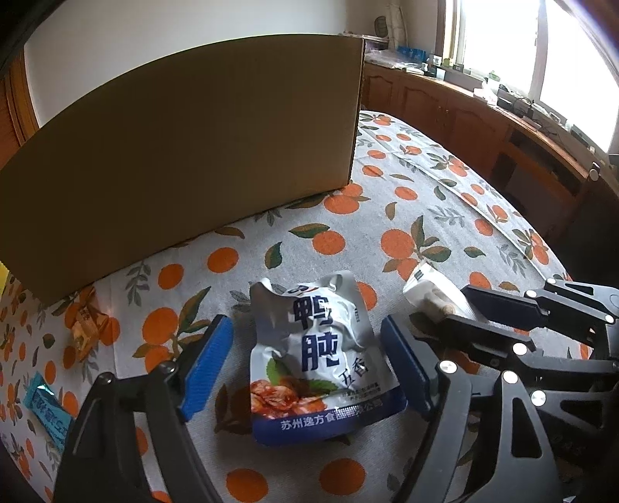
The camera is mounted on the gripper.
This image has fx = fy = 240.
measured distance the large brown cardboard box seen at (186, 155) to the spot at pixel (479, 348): 0.18 m
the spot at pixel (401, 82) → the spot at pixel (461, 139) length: 0.55 m
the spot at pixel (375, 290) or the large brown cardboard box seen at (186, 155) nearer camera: the large brown cardboard box seen at (186, 155)
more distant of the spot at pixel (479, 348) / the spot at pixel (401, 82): the spot at pixel (401, 82)
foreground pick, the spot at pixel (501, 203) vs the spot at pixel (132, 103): the spot at pixel (132, 103)
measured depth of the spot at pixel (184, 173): 0.12 m
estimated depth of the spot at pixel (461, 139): 0.97 m
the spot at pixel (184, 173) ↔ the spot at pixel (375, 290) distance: 0.13 m
